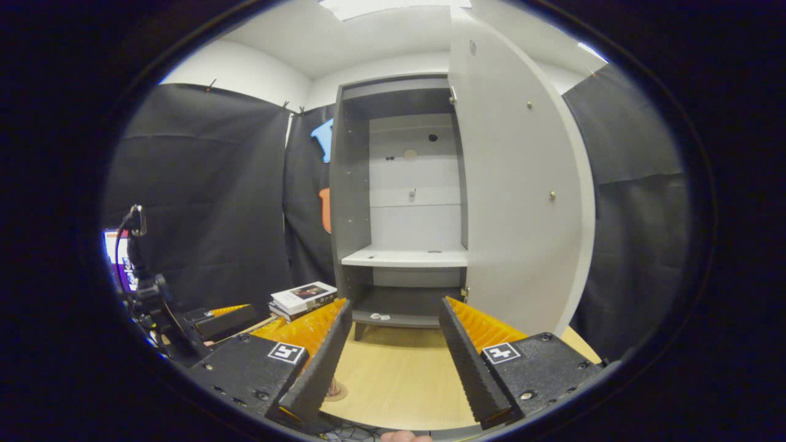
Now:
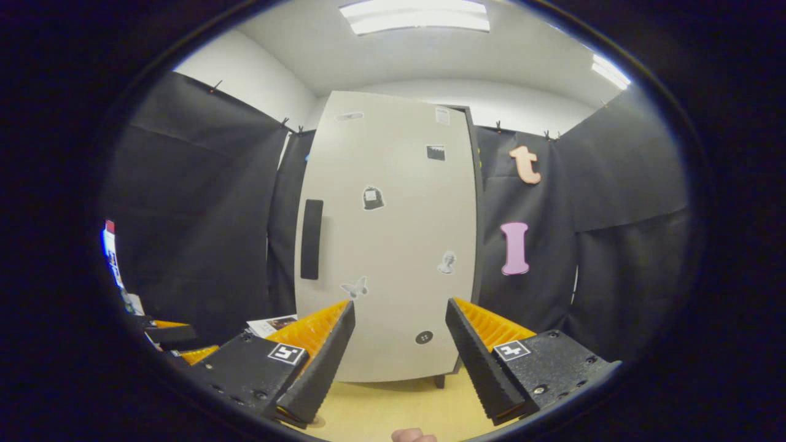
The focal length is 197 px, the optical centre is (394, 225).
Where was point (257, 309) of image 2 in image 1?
[279, 282]
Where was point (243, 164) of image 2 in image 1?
[251, 148]
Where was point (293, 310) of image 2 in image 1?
[316, 278]
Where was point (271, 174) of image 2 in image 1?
[279, 154]
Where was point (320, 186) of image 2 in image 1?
moved
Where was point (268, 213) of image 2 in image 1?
[281, 191]
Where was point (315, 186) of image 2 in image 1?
moved
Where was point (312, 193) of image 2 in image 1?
moved
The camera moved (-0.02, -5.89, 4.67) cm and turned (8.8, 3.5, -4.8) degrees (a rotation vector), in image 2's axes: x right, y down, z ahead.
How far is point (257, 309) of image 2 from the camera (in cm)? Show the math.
Same point in image 1: (279, 282)
Lens distortion: too large to triangulate
Depth ≈ 78.7 cm
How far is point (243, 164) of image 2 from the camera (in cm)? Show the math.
Same point in image 1: (251, 148)
Lens distortion: too large to triangulate
Depth ≈ 77.3 cm
